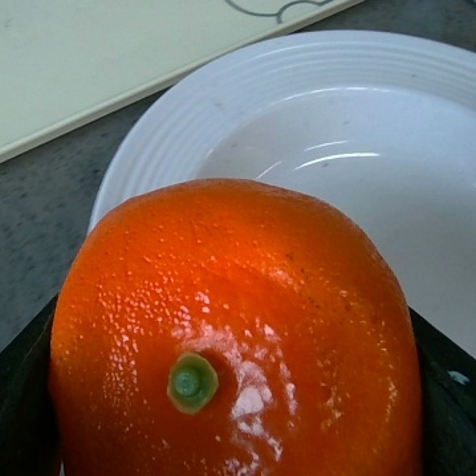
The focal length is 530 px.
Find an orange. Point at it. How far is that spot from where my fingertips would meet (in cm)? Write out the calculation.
Where the fingertips would meet: pixel (216, 309), depth ≈ 10.2 cm
Orange: pixel (238, 337), depth ≈ 7.1 cm
Forward = object depth - fingertip depth = 7.1 - 10.2 = -3.1 cm
Right of the fingertips ≈ 0.0 cm
Down from the fingertips ≈ -0.3 cm
Total distance = √(forward² + right² + down²) = √((-3.1)² + 0.0² + (-0.3)²) = 3.1 cm
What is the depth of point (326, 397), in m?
0.068
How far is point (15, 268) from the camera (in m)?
0.205
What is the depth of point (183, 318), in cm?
7.3
